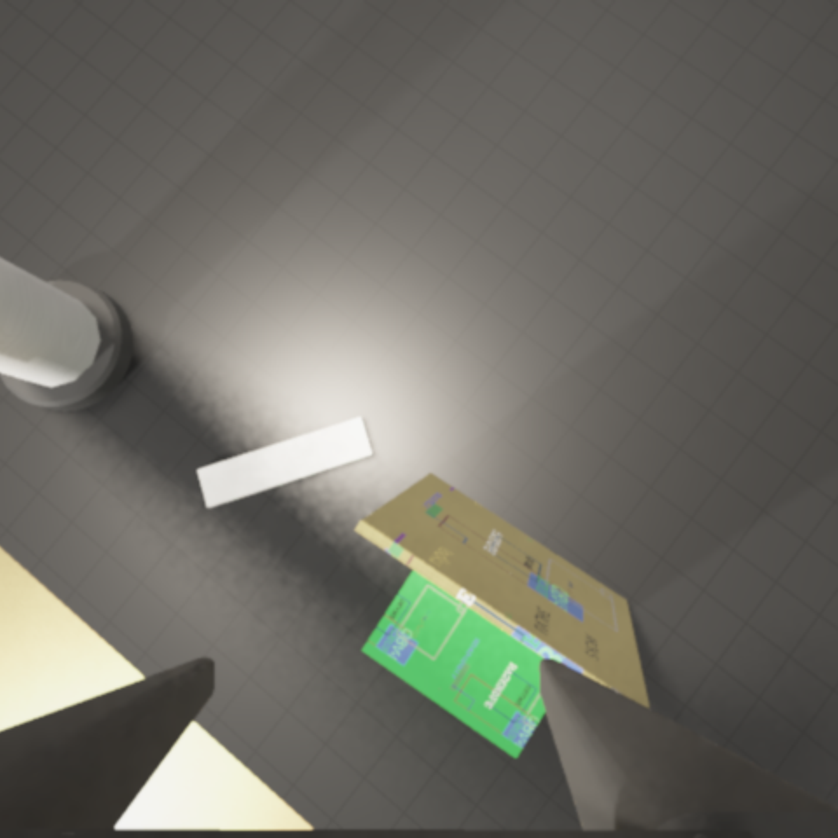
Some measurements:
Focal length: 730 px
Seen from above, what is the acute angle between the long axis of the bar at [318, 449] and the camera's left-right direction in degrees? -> approx. 17 deg
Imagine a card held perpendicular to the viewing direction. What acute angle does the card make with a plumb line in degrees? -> approx. 81 deg
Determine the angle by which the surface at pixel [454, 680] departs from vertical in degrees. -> approx. 90 deg
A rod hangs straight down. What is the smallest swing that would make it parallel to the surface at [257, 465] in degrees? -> approx. 90 deg
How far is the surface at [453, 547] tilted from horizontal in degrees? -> approx. 76 deg
